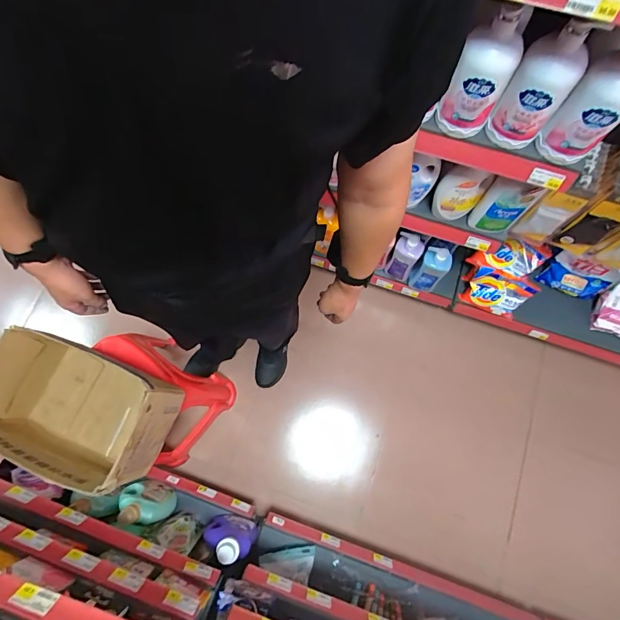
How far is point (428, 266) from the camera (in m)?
1.193
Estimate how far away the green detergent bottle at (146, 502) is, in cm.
105.9
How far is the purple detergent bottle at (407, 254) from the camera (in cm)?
122.0
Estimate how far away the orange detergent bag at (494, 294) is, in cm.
127.7
